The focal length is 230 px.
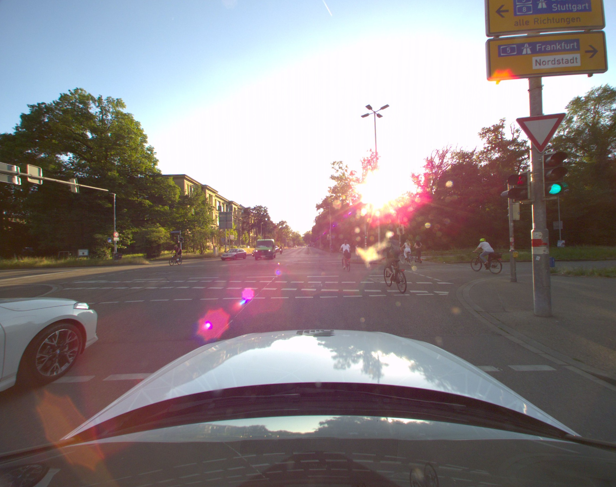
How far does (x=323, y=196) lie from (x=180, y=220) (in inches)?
1088

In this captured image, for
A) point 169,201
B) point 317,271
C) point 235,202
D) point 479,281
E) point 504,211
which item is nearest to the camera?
point 479,281

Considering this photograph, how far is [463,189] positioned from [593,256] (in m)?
17.7

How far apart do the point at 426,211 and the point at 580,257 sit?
27.0m

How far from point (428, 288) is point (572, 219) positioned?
41.5m

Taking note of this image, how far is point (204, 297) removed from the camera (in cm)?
706

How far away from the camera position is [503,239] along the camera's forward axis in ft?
114

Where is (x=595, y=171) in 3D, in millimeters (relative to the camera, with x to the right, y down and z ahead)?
(39568, -9754, 30936)

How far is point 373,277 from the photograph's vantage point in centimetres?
1026

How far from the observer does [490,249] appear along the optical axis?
10861mm

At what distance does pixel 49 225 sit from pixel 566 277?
4813cm

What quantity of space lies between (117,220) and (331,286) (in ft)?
133

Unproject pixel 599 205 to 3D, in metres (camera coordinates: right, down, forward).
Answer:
(38.40, -4.95, 29.54)

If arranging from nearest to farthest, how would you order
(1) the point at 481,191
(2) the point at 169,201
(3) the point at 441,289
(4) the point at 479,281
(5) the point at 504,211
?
(3) the point at 441,289 < (4) the point at 479,281 < (1) the point at 481,191 < (5) the point at 504,211 < (2) the point at 169,201

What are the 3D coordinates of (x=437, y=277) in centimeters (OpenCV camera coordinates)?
(569, 145, 998)

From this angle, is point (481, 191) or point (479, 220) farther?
point (479, 220)

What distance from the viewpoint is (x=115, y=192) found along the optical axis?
35.6 meters

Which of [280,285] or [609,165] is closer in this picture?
[280,285]

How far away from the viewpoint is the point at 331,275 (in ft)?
36.9

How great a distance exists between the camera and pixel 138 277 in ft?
42.4

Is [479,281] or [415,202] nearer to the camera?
[479,281]

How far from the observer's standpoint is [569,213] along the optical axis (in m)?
29.9

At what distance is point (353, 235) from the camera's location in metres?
39.9
